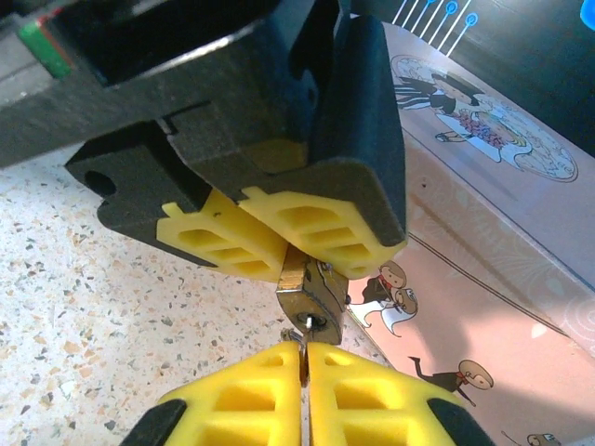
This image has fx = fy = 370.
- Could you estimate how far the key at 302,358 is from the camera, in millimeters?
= 80
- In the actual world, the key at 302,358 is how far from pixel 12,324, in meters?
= 0.108
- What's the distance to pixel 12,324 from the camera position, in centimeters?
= 12.3
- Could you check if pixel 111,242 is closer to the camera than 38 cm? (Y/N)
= Y
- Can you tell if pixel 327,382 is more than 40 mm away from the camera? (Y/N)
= Y
